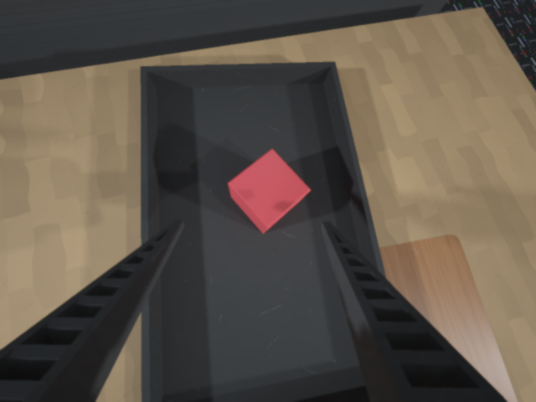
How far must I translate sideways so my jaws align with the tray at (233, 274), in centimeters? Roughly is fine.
2 cm left.
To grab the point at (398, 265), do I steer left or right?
Right.
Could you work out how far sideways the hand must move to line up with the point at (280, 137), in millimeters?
20 mm right.
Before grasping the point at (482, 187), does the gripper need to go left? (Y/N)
N.
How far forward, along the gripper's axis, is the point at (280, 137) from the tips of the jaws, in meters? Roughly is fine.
About 0.13 m.
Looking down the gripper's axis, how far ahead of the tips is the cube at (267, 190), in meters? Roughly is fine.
About 0.05 m.
